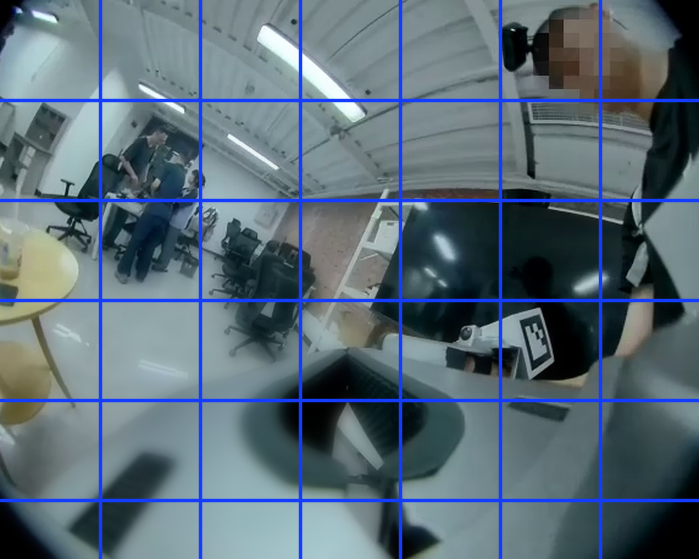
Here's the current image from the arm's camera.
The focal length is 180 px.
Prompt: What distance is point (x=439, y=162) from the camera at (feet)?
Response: 6.4 feet

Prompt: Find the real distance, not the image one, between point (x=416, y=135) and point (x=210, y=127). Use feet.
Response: 14.2 feet

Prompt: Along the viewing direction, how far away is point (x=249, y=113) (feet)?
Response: 7.2 feet

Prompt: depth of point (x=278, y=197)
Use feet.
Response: 15.6 feet

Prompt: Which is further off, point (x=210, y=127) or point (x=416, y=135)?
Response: point (x=210, y=127)

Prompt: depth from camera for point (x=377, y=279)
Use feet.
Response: 7.2 feet

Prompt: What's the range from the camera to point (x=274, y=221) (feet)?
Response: 15.9 feet

